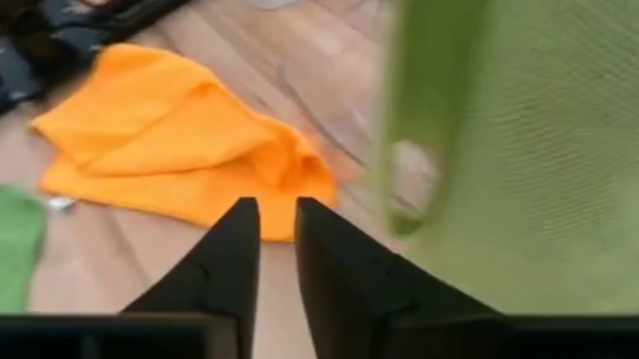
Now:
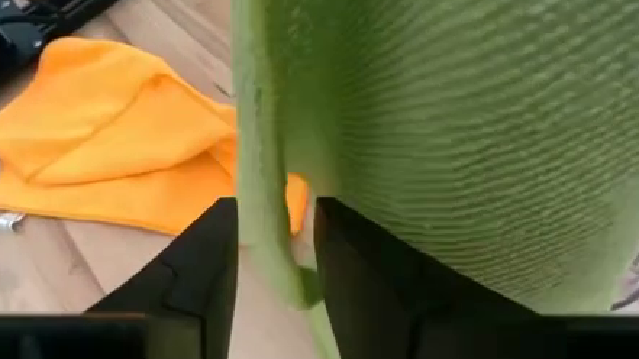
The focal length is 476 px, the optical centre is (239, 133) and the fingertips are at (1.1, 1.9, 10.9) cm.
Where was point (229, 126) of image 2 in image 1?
[269, 134]
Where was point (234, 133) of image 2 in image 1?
[272, 140]
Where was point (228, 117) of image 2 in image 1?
[268, 126]
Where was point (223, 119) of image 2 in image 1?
[264, 127]
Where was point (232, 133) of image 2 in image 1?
[270, 140]
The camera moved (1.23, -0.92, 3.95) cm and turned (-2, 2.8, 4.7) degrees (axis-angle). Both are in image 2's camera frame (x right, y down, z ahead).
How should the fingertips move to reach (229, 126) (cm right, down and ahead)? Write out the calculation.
In image 1: (269, 134)
Lens distortion: small
Without the rotation = (269, 134) rotated by (2, -2.8, -4.7) degrees = (245, 116)
Shift in x = 245 − 229 = 16 px
Pixels from centre = 245 − 239 = 6 px
Depth = (focal length × move right − pixels from centre × move ahead) / shift = (476 × 1.23 − 6 × 3.95) / 16 = (585.48 − 23.7) / 16 = 561.78 / 16 = 35.1 cm
Right of the camera = (x − centre x) × depth / focal length = (229 − 239) × 35.1 / 476 = -0.7 cm
Down from the camera = (y − centre y) × depth / focal length = (126 − 133) × 35.1 / 476 = -0.5 cm
Offset = (right, down, depth) − fingertips = (-0.7, -0.5, 35.1) − (1.1, 1.9, 10.9) = (-1.8, -2.4, 24.2) cm
Between the fingers? no
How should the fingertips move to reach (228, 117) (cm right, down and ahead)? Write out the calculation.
In image 1: (268, 126)
Lens distortion: small
Without the rotation = (268, 126) rotated by (2, -2.8, -4.7) degrees = (243, 108)
Shift in x = 243 − 228 = 15 px
Pixels from centre = 243 − 239 = 4 px
Depth = (focal length × move right − pixels from centre × move ahead) / shift = (476 × 1.23 − 4 × 3.95) / 15 = (585.48 − 15.8) / 15 = 569.68 / 15 = 38.0 cm
Right of the camera = (x − centre x) × depth / focal length = (228 − 239) × 38.0 / 476 = -0.9 cm
Down from the camera = (y − centre y) × depth / focal length = (117 − 133) × 38.0 / 476 = -1.3 cm
Offset = (right, down, depth) − fingertips = (-0.9, -1.3, 38.0) − (1.1, 1.9, 10.9) = (-2.0, -3.2, 27.1) cm
Between the fingers? no
